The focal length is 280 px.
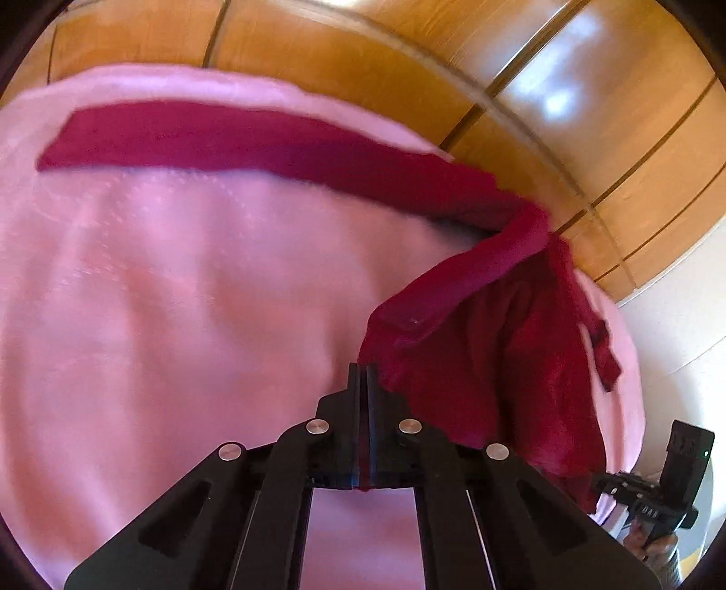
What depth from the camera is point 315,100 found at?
29.7 centimetres

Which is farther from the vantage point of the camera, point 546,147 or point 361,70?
point 546,147

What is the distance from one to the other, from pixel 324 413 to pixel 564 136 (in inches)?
22.45

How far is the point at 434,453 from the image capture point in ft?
0.22

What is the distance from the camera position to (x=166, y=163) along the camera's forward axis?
16.2 cm

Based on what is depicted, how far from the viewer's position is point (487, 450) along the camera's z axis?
0.214 ft

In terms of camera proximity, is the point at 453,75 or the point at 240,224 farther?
the point at 453,75

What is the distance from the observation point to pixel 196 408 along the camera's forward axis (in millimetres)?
117

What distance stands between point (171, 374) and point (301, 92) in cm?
36.4

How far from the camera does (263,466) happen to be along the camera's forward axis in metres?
0.07

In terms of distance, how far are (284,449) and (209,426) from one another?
78mm

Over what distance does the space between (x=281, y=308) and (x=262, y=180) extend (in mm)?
110

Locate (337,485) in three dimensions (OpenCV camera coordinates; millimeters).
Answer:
(-7, 54, 67)

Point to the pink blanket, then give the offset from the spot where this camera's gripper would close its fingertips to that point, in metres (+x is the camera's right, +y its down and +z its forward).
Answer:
(159,318), offset (-0.114, -0.024, -0.004)

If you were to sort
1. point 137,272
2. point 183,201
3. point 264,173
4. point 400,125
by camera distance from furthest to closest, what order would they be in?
1. point 400,125
2. point 264,173
3. point 183,201
4. point 137,272

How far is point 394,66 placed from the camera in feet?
0.95

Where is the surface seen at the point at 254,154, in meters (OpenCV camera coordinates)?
(-0.087, -0.117, 0.190)

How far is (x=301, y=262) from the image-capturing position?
17.9cm
